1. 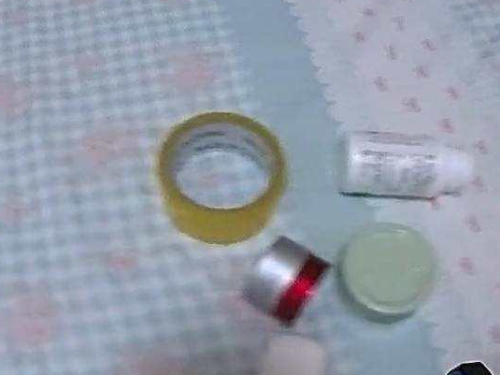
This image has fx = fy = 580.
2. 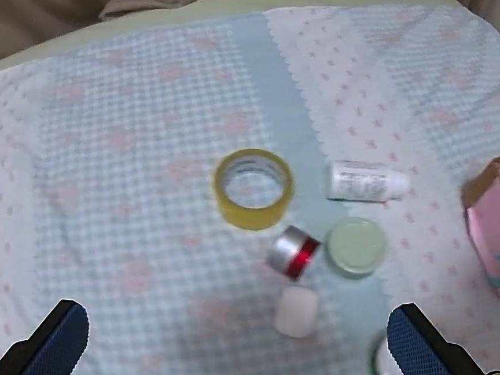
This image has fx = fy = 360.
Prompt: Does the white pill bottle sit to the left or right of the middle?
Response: right

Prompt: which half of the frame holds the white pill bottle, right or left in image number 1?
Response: right

